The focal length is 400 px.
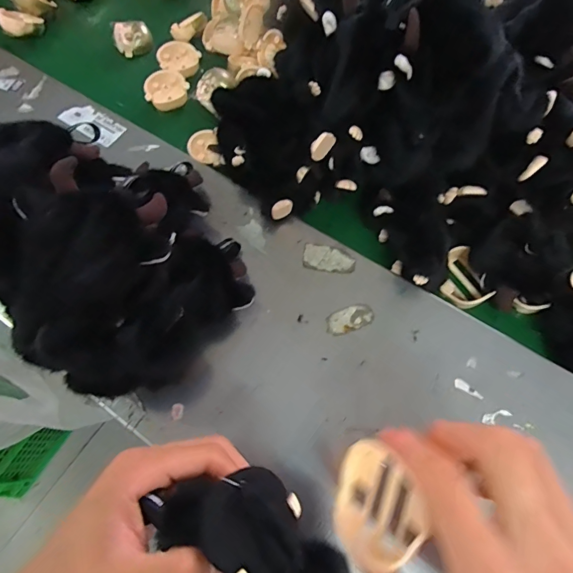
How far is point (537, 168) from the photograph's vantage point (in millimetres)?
343

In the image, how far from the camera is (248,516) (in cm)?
19.1

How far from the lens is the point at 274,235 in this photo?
15.35 inches

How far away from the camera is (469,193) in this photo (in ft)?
1.224

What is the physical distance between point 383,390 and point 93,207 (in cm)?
26.0

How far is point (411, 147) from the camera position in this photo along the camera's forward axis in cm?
35.2

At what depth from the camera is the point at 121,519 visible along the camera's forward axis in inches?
7.96

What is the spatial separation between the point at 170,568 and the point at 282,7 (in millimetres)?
462

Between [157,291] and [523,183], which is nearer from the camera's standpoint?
[157,291]

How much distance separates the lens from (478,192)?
0.372 meters

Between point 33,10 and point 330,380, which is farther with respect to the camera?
point 33,10

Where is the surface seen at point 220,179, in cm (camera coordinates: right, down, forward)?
(-6.8, -11.1, 41.6)

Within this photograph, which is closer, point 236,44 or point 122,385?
point 122,385

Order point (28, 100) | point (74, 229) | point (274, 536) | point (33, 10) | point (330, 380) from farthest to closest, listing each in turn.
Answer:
point (33, 10), point (28, 100), point (330, 380), point (74, 229), point (274, 536)

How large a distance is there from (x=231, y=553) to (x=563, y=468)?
10.31 inches

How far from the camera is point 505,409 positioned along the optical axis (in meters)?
0.319

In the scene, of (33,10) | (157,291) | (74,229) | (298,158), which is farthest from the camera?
(33,10)

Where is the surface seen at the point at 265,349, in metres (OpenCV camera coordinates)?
(-0.018, 0.054, 0.343)

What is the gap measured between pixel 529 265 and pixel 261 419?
265mm

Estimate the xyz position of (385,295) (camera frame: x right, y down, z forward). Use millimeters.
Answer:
(89, 8, 360)

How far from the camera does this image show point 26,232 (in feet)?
0.883

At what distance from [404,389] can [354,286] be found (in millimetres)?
98

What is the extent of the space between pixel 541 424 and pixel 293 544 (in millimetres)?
229
